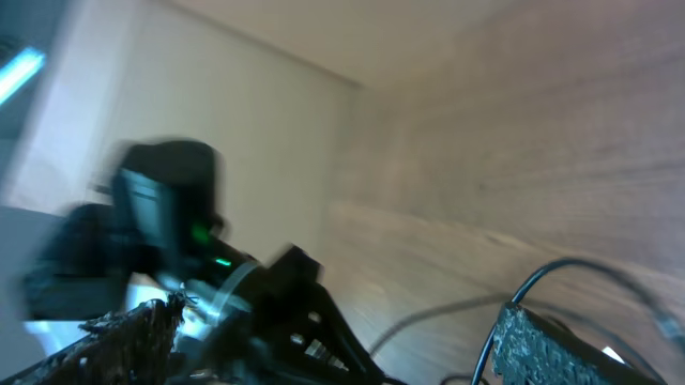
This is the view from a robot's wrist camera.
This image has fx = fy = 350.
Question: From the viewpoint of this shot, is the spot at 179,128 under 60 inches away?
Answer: yes

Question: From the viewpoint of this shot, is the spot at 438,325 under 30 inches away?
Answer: yes

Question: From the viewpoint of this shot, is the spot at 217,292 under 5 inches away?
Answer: no

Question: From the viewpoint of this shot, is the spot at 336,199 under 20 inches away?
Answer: no

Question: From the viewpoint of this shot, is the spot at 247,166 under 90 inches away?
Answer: yes

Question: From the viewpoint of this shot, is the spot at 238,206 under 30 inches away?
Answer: no

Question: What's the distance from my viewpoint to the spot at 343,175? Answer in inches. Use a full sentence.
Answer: In this image, the depth of the spot at 343,175 is roughly 42.1 inches.

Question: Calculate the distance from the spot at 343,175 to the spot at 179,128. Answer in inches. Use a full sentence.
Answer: The distance from the spot at 343,175 to the spot at 179,128 is 19.0 inches.

